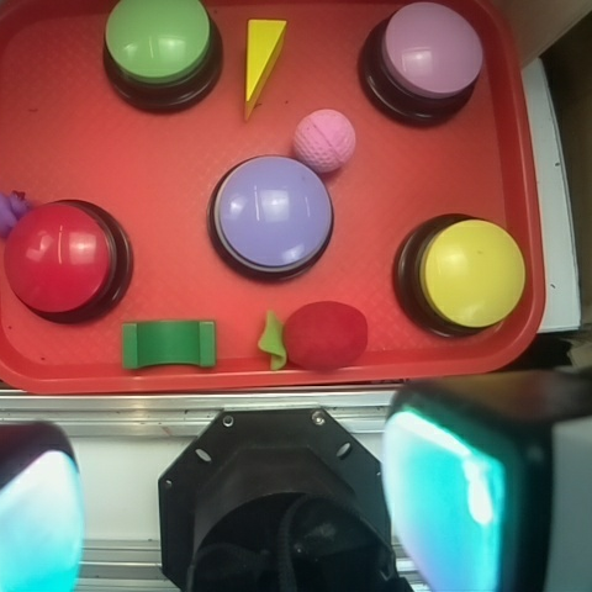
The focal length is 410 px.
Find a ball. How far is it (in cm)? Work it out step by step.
Location: (326, 132)
Edge pixels: (303, 162), (346, 118)
Span in the image = √((346 − 303)² + (162 − 118)²) = 62 px
Actual span ≈ 4.0 cm
Distance from the camera = focal length × actual span / span in the image = 410 × 4.0 / 62 = 26.5 cm
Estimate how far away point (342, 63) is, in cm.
29.9
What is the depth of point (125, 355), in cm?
25.9
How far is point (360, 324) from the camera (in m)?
0.258
